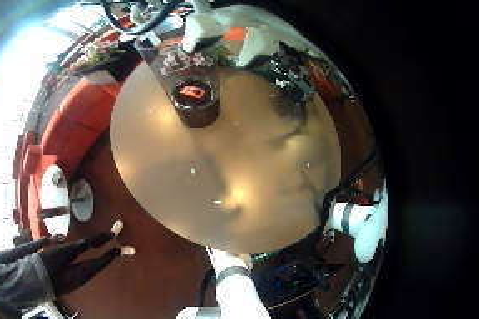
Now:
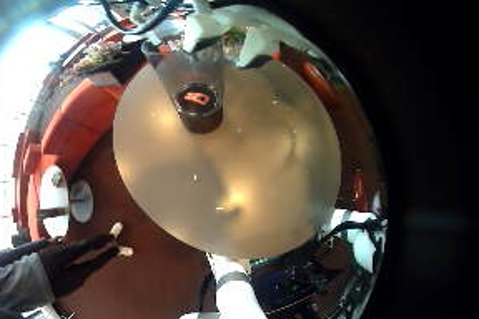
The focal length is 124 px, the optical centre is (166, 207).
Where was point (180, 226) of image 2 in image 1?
[180, 223]
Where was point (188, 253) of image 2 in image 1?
[189, 252]
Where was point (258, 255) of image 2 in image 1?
[259, 249]
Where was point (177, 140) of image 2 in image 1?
[174, 135]
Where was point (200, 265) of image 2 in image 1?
[200, 262]
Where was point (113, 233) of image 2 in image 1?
[114, 231]
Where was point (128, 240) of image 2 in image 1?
[130, 239]
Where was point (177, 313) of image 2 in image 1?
[176, 309]
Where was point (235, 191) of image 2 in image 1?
[235, 186]
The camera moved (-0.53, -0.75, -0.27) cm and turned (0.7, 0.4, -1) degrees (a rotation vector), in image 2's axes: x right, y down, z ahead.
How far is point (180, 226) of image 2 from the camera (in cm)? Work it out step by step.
Match in image 1: (180, 223)
Lens distortion: small
With the camera's turn undone = (180, 223) rotated by (-0.7, -0.4, 1) degrees = (179, 225)
Shift in x = 179 - 180 = -1 px, too small to triangulate
Depth ~ 35.6 cm
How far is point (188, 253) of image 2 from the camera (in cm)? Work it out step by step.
Match in image 1: (189, 252)
Lens distortion: small
With the camera's turn undone = (189, 252) rotated by (-0.7, -0.4, 1) degrees = (187, 254)
Shift in x = 187 - 188 = -1 px, too small to triangulate
Depth ~ 116.3 cm
